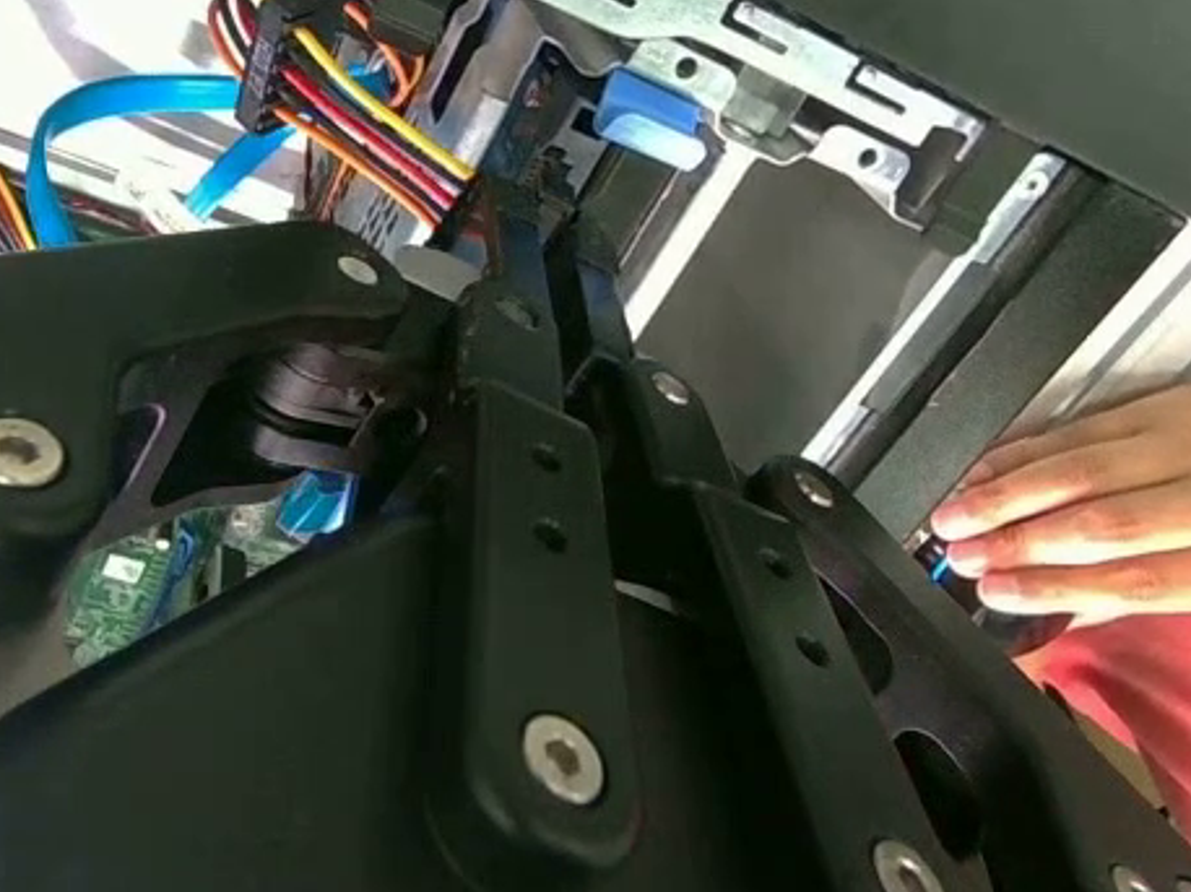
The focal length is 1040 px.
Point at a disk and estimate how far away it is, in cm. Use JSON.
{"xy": [651, 120], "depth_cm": 15.4}
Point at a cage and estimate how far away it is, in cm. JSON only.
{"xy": [802, 55], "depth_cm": 14.4}
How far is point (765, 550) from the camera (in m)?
0.096
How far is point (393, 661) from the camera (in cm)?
7.3
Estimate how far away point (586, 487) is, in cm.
9.1
